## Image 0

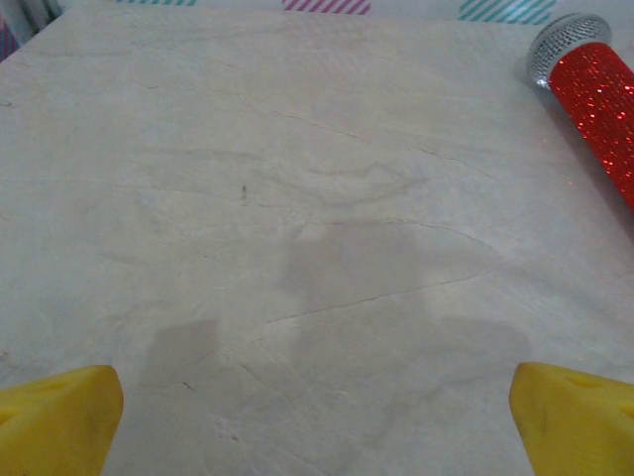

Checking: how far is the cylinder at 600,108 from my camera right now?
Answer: 22.3 cm.
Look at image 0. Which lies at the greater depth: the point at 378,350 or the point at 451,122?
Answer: The point at 451,122.
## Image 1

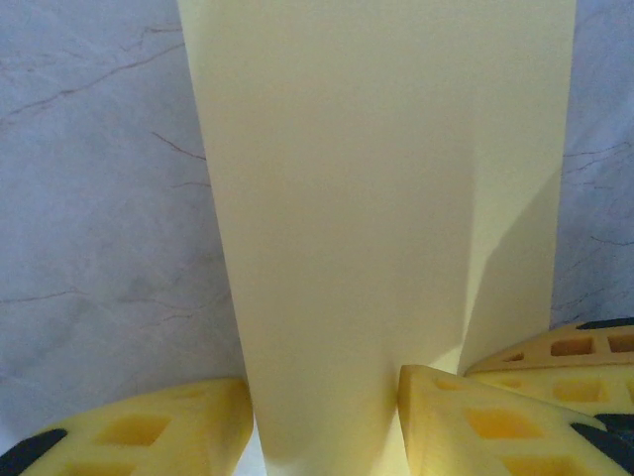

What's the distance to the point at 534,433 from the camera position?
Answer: 6.3 cm.
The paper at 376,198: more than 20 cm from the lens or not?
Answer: No.
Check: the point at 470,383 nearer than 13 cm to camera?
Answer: Yes.
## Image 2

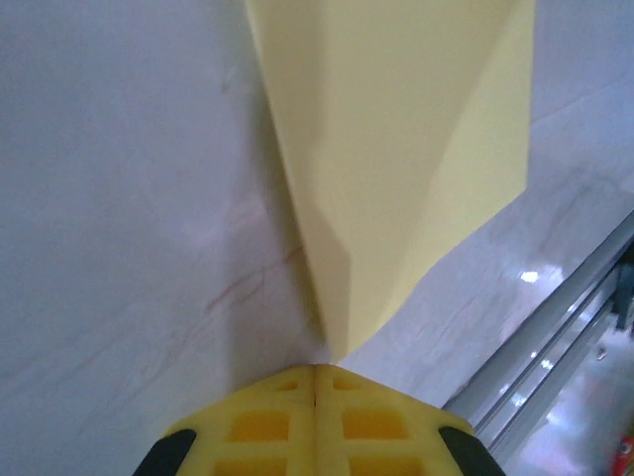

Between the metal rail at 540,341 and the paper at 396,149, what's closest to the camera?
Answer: The paper.
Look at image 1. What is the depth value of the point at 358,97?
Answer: 7.7 cm.
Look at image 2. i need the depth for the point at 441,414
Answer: 6.7 cm.
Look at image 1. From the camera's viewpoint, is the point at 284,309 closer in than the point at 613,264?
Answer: Yes.
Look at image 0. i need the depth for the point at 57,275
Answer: 18.4 cm.
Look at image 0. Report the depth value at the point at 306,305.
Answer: 17.5 cm.
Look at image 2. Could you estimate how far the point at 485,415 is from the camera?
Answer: 17.7 cm.
